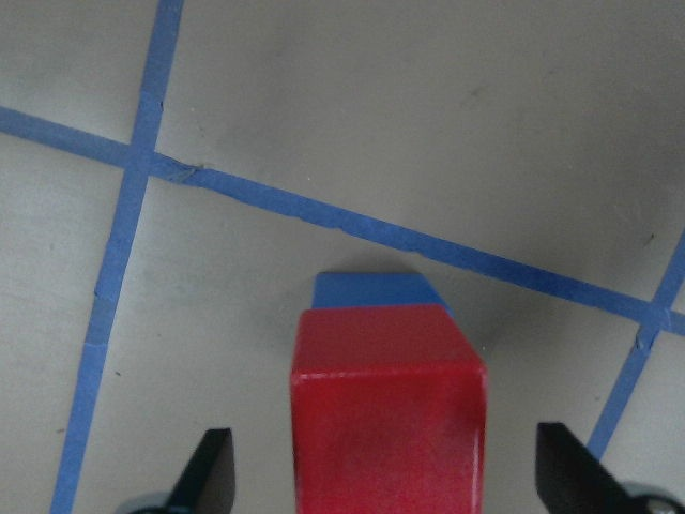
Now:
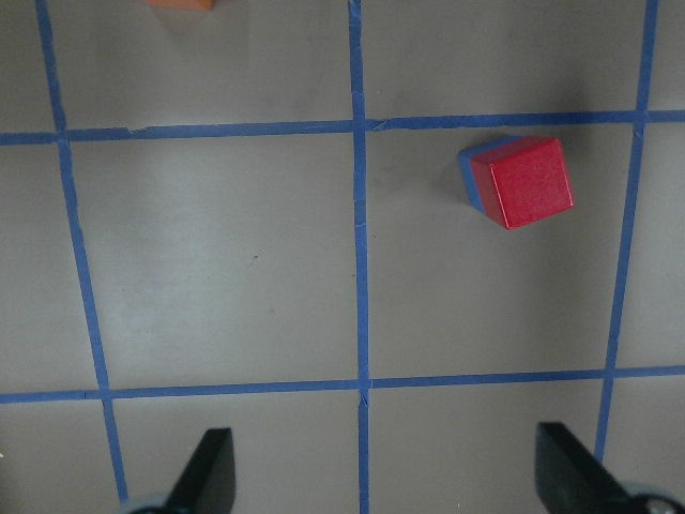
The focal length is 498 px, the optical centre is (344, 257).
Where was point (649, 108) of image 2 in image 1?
[674, 308]
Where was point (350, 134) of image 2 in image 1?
[118, 170]
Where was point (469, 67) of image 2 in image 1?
[380, 126]
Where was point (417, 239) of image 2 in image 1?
[200, 403]
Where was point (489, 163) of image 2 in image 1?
[304, 359]
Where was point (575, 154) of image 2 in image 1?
[525, 345]
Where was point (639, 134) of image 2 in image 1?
[644, 345]
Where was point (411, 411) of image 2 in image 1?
out of view
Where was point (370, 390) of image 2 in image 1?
out of view
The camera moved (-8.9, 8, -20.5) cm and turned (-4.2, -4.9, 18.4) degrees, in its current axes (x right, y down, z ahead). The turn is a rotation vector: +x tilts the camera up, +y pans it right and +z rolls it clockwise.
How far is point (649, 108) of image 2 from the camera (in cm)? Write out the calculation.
In image 1: (674, 308)
Lens distortion: small
Corrected for the turn = (674, 308) rotated by (4.2, 4.9, -18.4) degrees = (733, 153)
Parallax in x = 733 - 649 = 84 px
Pixels from centre = 733 - 344 = 389 px
Depth = (focal length · move right - pixels from centre · move ahead) / parallax = (498 · (-8.9) - 389 · (-20.5)) / 84 = (-4432.2 - (-7974.5)) / 84 = 3542.3 / 84 = 42.2 cm
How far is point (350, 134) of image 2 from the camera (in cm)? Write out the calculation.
In image 1: (118, 170)
Lens distortion: small
Corrected for the turn = (118, 170) rotated by (4.2, 4.9, -18.4) degrees = (144, 204)
Parallax in x = 144 - 350 = -206 px
Pixels from centre = 144 - 344 = -200 px
Depth = (focal length · move right - pixels from centre · move ahead) / parallax = (498 · (-8.9) - (-200) · (-20.5)) / (-206) = (-4432.2 - 4100) / (-206) = -8532.2 / (-206) = 41.4 cm
